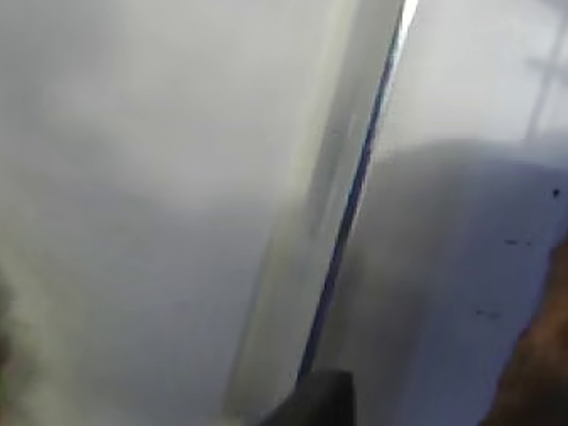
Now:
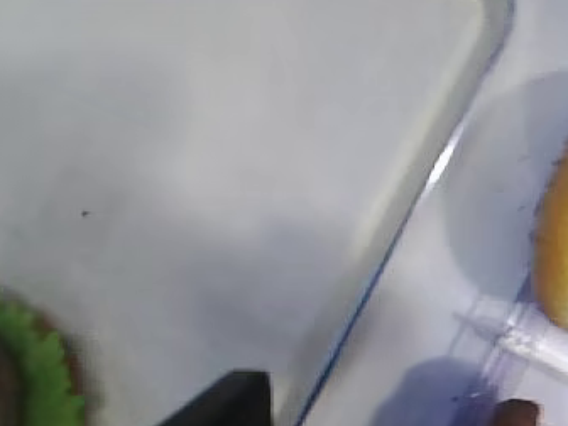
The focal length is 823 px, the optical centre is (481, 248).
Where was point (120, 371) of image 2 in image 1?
[24, 249]
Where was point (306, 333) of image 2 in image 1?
[302, 137]
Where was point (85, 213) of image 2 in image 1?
out of view
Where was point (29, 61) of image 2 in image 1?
out of view
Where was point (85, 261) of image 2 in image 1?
out of view
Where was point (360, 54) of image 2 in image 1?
out of view
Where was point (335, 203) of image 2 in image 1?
out of view
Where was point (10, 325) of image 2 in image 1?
out of view
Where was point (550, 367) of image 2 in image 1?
out of view
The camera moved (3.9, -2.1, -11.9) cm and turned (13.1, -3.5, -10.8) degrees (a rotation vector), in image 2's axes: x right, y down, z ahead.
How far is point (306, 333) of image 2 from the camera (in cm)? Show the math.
Same point in image 1: (302, 137)
Lens distortion: small
Corrected for the turn = (302, 137) rotated by (-13.1, 3.5, 10.8) degrees = (361, 299)
Shift in x = 361 - 306 = 55 px
Pixels from centre = 361 - 481 = -120 px
Depth = (focal length × move right - pixels from centre × move ahead) / shift = (823 × 3.9 - (-120) × (-11.9)) / 55 = (3209.7 - 1428) / 55 = 1781.7 / 55 = 32.4 cm
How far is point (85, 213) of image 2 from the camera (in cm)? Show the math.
Same point in image 1: out of view, so can't triangulate
Depth ≈ 34.1 cm
